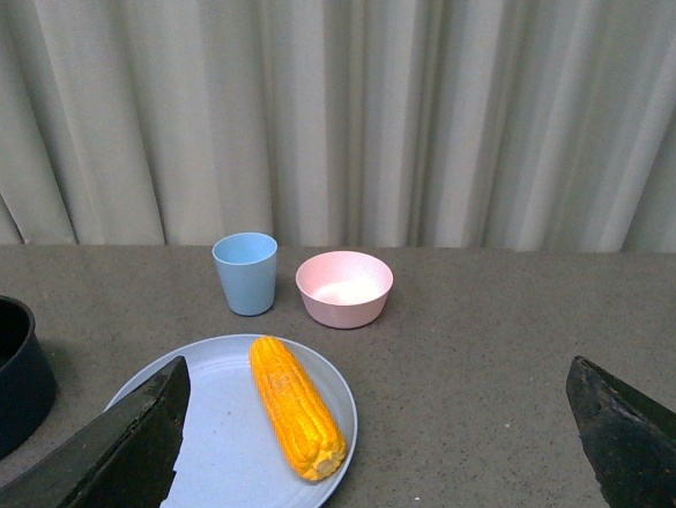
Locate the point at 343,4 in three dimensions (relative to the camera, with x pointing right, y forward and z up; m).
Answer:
(0.007, 0.590, 0.318)

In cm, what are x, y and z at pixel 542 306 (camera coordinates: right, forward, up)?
(26.4, 59.5, -6.8)

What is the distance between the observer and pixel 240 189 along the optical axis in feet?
2.246

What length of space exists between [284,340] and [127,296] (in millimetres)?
258

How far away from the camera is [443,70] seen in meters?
0.640

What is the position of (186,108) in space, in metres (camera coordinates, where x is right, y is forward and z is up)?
(-0.207, 0.628, 0.199)

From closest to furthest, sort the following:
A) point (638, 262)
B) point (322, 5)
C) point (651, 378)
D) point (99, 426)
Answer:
1. point (99, 426)
2. point (651, 378)
3. point (322, 5)
4. point (638, 262)

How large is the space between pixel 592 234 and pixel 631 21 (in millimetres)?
298

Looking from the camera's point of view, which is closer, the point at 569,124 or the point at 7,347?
the point at 7,347

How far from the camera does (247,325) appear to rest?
1.829 ft

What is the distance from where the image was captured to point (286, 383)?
15.92 inches

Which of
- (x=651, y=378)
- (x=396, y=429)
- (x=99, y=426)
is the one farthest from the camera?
(x=651, y=378)

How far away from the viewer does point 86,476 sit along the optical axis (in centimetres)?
6.4

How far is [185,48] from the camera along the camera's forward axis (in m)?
0.587

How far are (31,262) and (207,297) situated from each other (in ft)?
1.006

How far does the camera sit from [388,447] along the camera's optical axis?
0.404 meters

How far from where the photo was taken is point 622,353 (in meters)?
0.514

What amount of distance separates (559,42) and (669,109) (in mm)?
174

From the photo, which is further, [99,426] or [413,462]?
[413,462]

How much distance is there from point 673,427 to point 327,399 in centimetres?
37.8

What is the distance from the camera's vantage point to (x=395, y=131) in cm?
66.0

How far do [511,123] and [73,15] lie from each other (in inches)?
23.48

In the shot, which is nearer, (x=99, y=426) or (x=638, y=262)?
(x=99, y=426)
